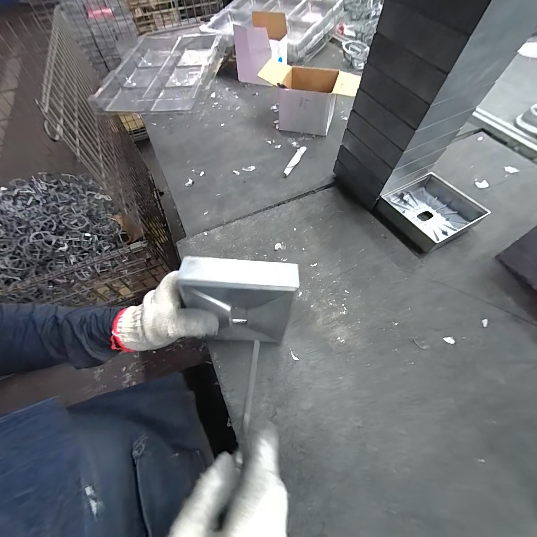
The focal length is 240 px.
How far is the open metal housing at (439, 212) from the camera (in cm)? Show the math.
Edges: (375, 208), (490, 213)
True size ~ 22.4 cm
Size in the image = sqrt((490 - 375)**2 + (213 - 208)**2) = 115 px
Distance from the camera = focal length * true size / size in the image = 240 * 22.4 / 115 = 46.7 cm
